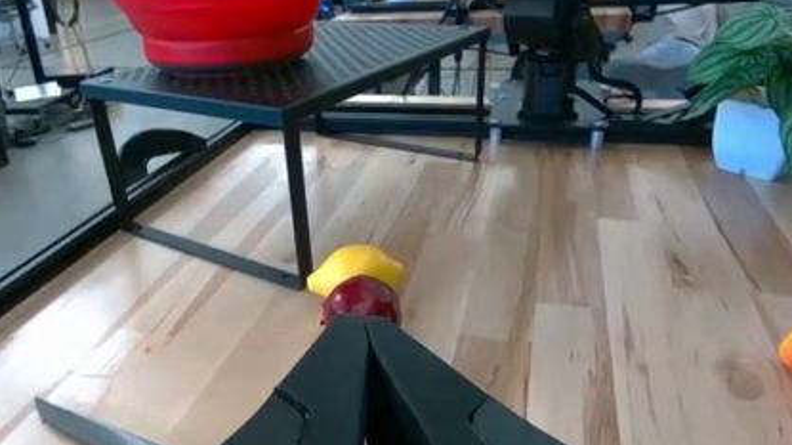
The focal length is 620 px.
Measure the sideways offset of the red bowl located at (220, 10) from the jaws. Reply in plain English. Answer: Roughly 0.073 m to the left for the red bowl located at (220, 10).
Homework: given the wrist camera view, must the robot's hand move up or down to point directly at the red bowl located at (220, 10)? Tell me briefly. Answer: Should be up.
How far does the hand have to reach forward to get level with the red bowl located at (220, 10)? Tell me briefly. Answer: 0.370 m or so.
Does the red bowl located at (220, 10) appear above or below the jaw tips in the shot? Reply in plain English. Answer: The red bowl located at (220, 10) appears above the jaw tips in the shot.
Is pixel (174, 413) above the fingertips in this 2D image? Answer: No.
